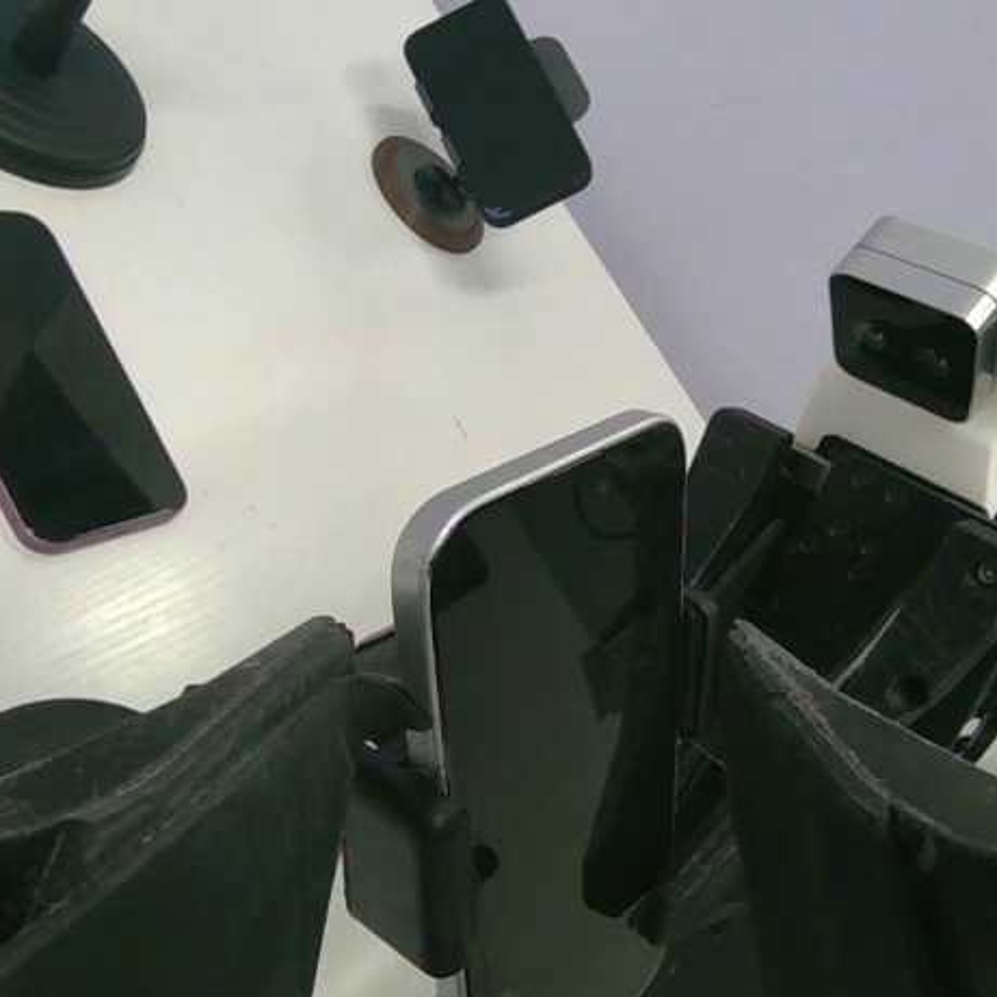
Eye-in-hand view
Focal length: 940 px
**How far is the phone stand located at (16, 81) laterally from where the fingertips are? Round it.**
25 cm left

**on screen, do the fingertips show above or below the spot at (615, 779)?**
above

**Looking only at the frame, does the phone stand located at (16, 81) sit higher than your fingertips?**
yes

